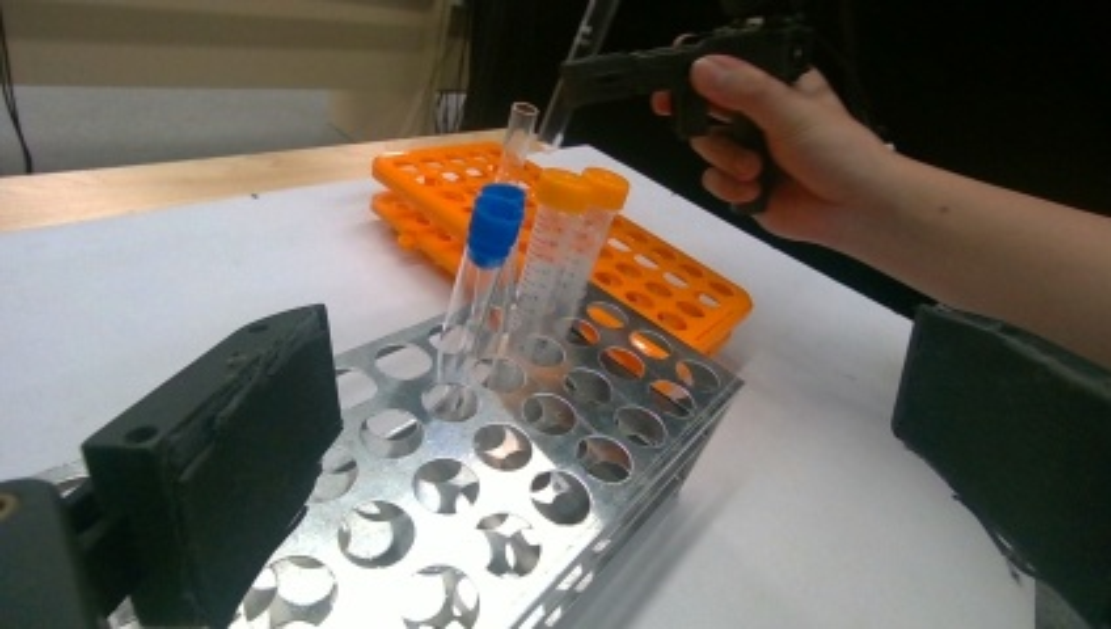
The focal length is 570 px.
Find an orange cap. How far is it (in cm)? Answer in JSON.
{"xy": [562, 187], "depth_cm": 21.3}
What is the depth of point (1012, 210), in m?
0.298
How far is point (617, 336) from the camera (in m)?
0.240
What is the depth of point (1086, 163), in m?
0.823
